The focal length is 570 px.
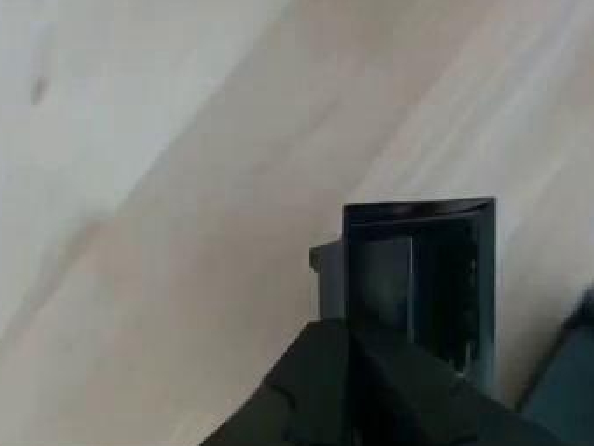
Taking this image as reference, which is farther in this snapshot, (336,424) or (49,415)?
(49,415)

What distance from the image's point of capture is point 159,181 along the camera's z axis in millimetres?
153

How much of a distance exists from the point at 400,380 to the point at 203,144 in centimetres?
9.9

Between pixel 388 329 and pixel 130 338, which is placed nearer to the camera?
pixel 388 329

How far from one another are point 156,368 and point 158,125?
2.58 inches

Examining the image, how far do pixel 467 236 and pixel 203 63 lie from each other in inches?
3.33

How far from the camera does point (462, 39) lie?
16.6 cm

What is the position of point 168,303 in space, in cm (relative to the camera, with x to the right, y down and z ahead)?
(-3.5, 2.2, 15.2)

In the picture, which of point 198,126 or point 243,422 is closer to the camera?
point 243,422

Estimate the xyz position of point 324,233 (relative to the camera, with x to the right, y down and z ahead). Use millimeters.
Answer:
(7, 3, 158)

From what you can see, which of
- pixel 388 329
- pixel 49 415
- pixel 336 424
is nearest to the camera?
pixel 336 424

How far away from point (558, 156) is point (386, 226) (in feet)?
0.269

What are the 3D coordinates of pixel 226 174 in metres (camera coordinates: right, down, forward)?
(-0.020, -0.013, 0.155)

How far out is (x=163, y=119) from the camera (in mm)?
153

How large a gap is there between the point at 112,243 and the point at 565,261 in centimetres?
13.0

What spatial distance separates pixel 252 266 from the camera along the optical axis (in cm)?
15.5

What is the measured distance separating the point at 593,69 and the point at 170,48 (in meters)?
0.125

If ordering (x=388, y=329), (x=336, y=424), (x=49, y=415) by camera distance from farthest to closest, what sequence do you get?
(x=49, y=415) > (x=388, y=329) > (x=336, y=424)

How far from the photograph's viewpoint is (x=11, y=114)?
0.486 ft

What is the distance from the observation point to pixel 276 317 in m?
0.156

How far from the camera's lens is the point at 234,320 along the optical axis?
15.4 centimetres

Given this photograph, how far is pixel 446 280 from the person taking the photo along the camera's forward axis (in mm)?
120

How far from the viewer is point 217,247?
0.506ft
